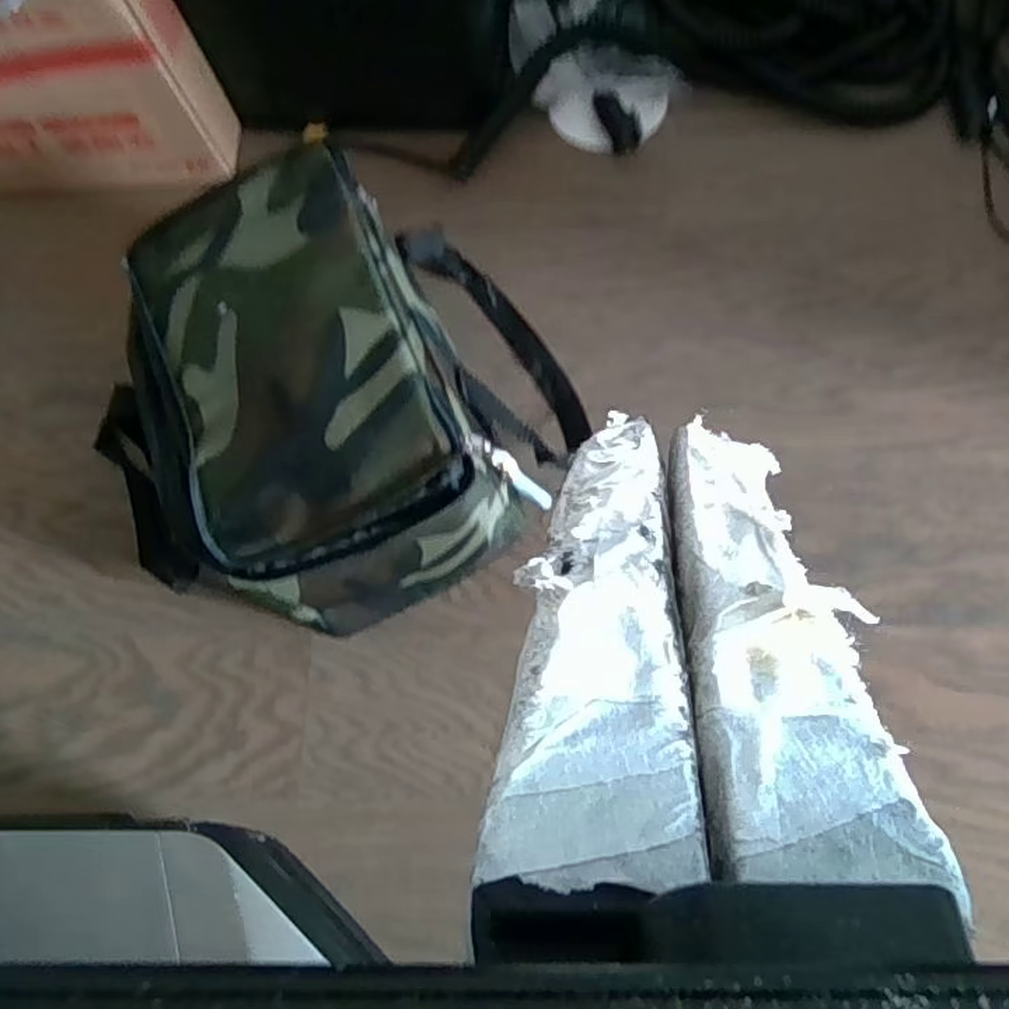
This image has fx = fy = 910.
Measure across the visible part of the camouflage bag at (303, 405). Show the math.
Actual span ≈ 37.0 cm
Endpoints: (135, 520), (487, 280)
Span in pixels = sqrt((487 - 135)^2 + (520 - 280)^2) = 426 px
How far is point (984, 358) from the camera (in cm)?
77.3
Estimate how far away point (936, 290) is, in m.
0.798
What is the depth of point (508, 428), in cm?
68.1
